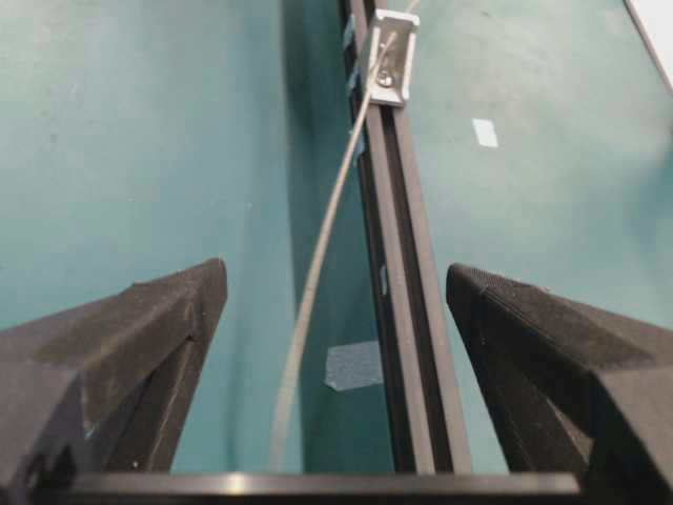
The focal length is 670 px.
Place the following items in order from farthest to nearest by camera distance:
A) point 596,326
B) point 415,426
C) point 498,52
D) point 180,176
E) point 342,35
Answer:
point 498,52
point 342,35
point 180,176
point 415,426
point 596,326

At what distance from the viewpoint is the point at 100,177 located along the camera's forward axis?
0.915 feet

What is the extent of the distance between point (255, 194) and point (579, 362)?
0.213m

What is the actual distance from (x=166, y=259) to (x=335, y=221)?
7.5cm

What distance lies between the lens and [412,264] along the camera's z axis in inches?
9.83

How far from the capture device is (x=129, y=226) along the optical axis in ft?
0.886

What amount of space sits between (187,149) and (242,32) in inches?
3.35

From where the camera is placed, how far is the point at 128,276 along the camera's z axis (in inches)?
10.17

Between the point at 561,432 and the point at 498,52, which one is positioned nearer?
the point at 561,432

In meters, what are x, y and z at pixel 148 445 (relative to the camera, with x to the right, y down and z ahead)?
(-0.034, 0.038, 0.129)

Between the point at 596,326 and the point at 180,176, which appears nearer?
the point at 596,326

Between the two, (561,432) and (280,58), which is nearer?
(561,432)

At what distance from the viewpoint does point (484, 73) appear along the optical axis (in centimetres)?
37.3

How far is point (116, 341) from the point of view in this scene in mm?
109

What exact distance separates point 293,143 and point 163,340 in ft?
0.656

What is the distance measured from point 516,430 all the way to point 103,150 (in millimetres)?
220

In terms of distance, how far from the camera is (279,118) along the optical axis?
319 millimetres

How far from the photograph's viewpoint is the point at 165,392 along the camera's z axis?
13.8cm

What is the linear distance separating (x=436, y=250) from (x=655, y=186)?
0.469 feet

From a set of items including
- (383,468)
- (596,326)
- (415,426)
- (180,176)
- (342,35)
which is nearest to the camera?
(596,326)

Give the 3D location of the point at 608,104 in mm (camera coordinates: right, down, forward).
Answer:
(162, -82, 384)

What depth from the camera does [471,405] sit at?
0.261 m

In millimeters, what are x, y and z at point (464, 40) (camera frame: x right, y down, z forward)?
(79, -119, 384)
